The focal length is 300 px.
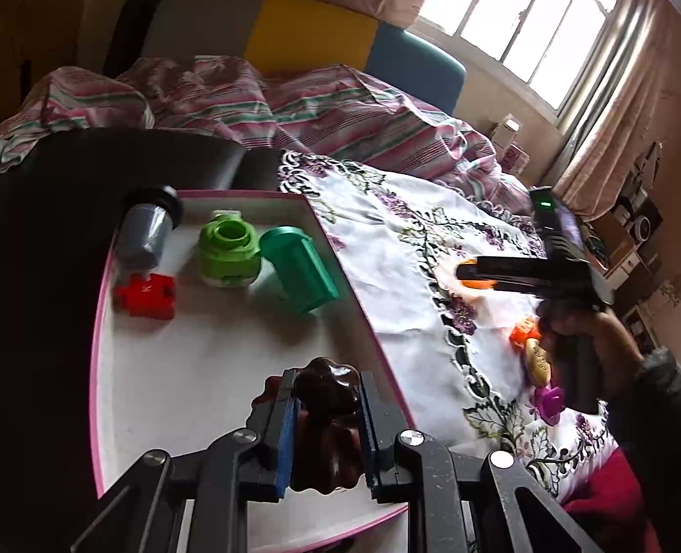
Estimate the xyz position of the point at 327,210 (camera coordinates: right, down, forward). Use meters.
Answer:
(-0.016, -0.083, 0.372)

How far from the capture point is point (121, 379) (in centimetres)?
14.8

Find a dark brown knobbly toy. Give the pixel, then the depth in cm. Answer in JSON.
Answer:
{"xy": [326, 398], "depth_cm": 10.3}

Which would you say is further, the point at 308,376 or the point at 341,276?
the point at 341,276

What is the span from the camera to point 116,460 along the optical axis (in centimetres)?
11.2

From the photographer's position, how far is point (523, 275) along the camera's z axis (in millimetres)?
238

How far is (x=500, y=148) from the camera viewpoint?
1.053 m

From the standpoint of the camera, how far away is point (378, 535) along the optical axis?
0.140m

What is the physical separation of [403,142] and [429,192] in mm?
175

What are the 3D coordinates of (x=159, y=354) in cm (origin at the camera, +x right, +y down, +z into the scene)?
(-12.2, 5.1, 17.2)

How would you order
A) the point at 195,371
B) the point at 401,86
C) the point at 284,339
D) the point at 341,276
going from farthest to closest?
the point at 401,86 > the point at 341,276 > the point at 284,339 > the point at 195,371

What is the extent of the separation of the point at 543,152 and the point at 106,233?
1929mm

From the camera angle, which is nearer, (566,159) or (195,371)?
(195,371)

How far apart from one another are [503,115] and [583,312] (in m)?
1.452

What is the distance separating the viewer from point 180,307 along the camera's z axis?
0.202m

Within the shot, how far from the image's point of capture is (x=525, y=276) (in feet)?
0.773

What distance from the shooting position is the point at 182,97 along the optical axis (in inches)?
20.46

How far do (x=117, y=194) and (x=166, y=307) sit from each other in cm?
20.1
